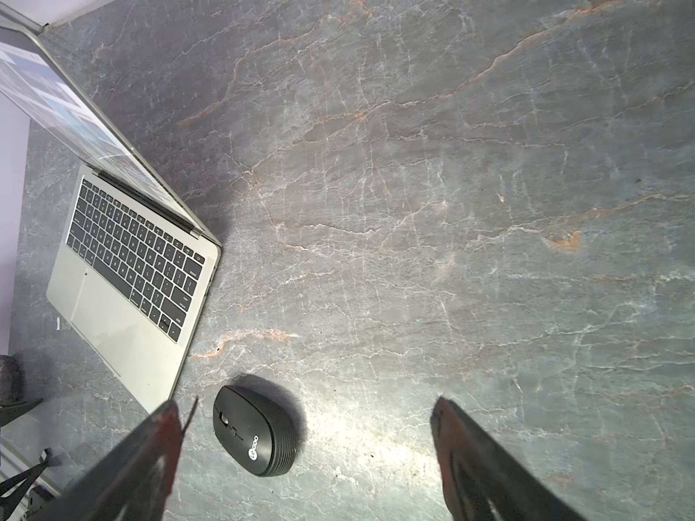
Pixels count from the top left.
1. What three-part shift, in the hand's frame, reaches the flat black mouse? Roughly is fine.
Left by 5 cm, then down by 16 cm, then forward by 11 cm.
2. Which way must you shift to be aligned with the laptop: left or right?
Left.
3. Looking down the gripper's axis, how far ahead of the tips is the laptop? Roughly is fine.
About 27 cm.
